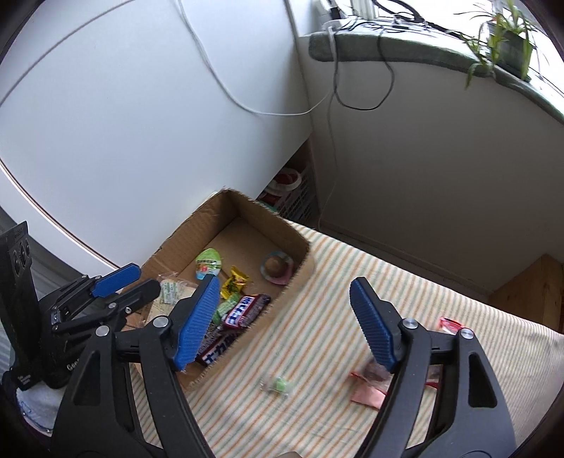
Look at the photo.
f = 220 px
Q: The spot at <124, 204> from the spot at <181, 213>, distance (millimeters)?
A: 115 mm
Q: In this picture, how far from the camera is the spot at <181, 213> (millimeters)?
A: 366 mm
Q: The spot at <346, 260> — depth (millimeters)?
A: 262 mm
